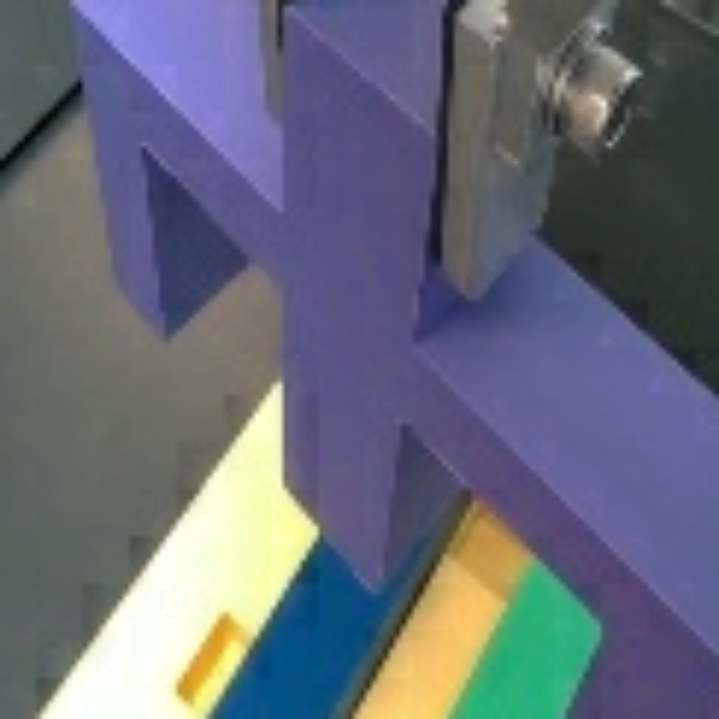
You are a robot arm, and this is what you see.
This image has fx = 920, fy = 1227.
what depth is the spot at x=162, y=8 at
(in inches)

7.6 in

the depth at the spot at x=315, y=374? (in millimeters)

183 mm

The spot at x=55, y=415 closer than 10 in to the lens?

no

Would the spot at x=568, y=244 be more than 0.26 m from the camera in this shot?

yes

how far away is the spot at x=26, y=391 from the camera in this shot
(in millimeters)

485 mm

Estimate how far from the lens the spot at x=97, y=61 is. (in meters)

0.196 m

